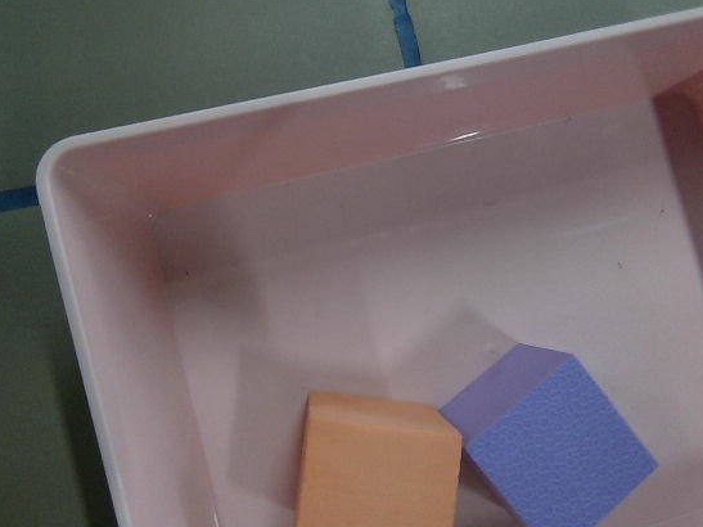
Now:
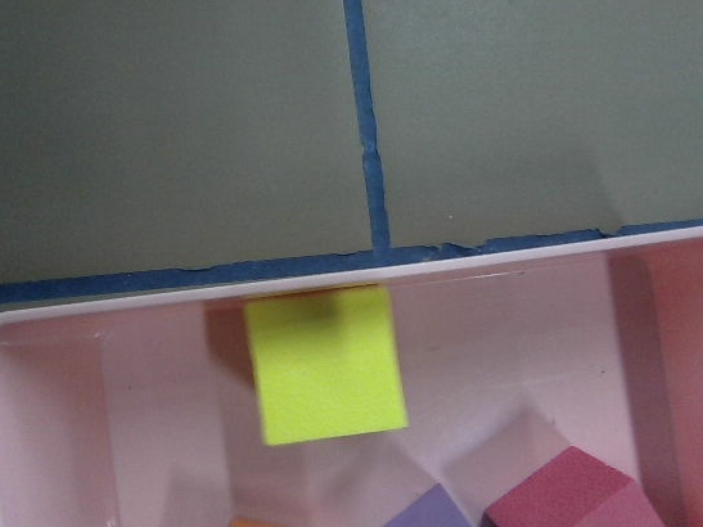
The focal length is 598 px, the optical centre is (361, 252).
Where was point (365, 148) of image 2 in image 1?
[395, 11]
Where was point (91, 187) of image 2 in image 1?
[124, 76]
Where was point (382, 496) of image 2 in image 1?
[456, 358]
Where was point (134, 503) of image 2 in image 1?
[205, 388]
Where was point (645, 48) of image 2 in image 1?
out of view
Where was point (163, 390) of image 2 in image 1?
[221, 271]
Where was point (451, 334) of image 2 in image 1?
[505, 188]
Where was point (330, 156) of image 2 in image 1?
[361, 22]
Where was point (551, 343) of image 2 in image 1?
[608, 187]
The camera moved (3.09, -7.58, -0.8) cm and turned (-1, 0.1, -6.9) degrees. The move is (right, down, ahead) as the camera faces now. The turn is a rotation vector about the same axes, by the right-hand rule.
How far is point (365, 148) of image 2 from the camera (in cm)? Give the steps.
In image 1: (395, 11)
Lens distortion: small
With the camera's turn undone = (395, 11) rotated by (1, -0.1, 6.9) degrees = (424, 5)
Parallax in y = 5 - 148 = -143 px
Pixels from centre = 5 - 252 = -247 px
Depth = (focal length * move down - pixels from centre * move ahead) / parallax = (598 * (-7.58) - (-247) * (-0.8)) / (-143) = (-4532.84 - 197.6) / (-143) = -4730.44 / (-143) = 33.1 cm
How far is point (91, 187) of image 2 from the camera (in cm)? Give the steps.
In image 1: (124, 76)
Lens distortion: small
With the camera's turn undone = (124, 76) rotated by (1, -0.1, 6.9) degrees = (145, 37)
Parallax in y = 37 - 187 = -150 px
Pixels from centre = 37 - 252 = -215 px
Depth = (focal length * move down - pixels from centre * move ahead) / parallax = (598 * (-7.58) - (-215) * (-0.8)) / (-150) = (-4532.84 - 172) / (-150) = -4704.84 / (-150) = 31.4 cm
